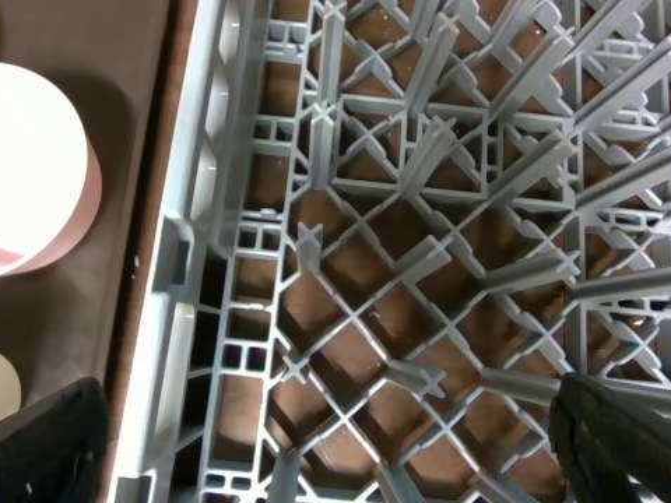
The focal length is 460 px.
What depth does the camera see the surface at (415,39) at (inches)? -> 11.6 inches from the camera.
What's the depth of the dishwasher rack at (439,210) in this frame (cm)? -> It's 27.5 centimetres away.
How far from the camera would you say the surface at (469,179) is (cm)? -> I'd estimate 27.7 centimetres.
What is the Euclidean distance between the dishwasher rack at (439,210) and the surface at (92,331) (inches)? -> I'd say 8.5 inches.
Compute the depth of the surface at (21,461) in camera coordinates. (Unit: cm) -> I'd say 6.8 centimetres.
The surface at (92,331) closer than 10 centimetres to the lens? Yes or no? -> no
